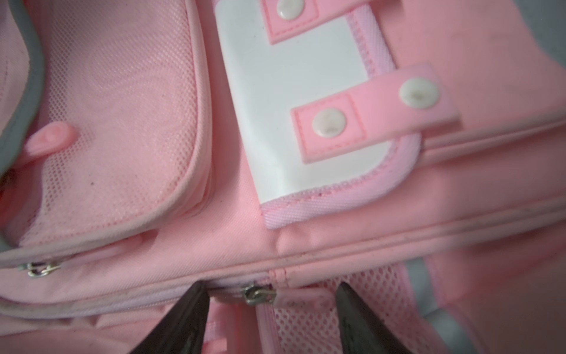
**Question:** Is the gripper to the left or right of the pink fabric seen at x=380, y=118 in the image?
**Answer:** Left.

**Question:** Are the robot's fingers to the left of the bag seen at x=396, y=159? Answer yes or no.
**Answer:** Yes.

